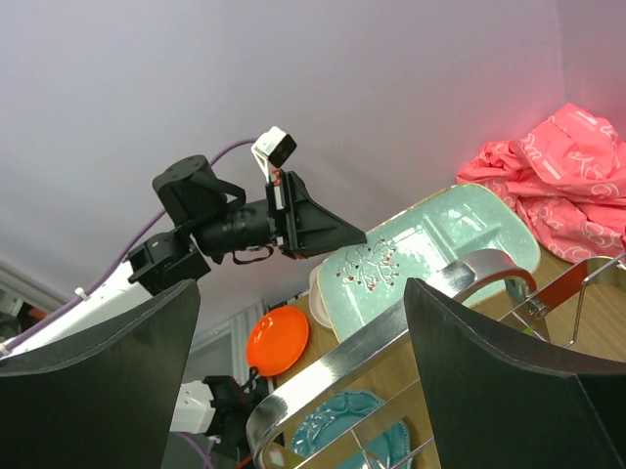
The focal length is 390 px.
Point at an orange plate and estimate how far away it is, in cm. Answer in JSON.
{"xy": [279, 337], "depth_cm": 79.0}
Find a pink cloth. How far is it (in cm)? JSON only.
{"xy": [558, 176], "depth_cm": 57.2}
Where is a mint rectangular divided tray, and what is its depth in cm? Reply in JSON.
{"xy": [430, 254], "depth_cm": 40.7}
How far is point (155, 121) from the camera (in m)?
0.595
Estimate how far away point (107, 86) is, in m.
0.550
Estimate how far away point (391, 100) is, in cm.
65.1
